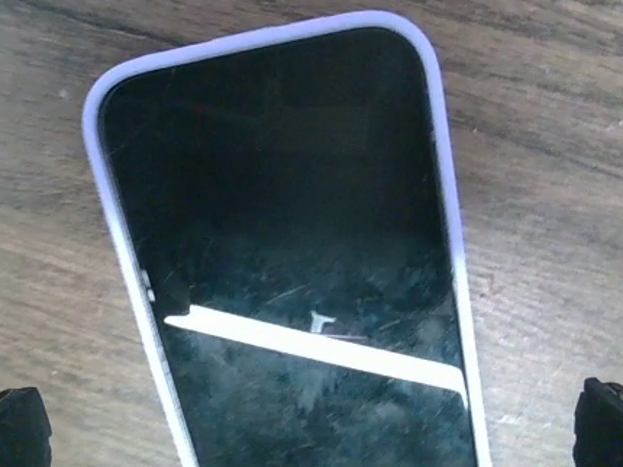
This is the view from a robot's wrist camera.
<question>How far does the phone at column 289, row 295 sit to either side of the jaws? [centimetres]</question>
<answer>left 0.5</answer>
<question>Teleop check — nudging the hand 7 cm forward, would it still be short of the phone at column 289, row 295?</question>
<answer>Nope.</answer>
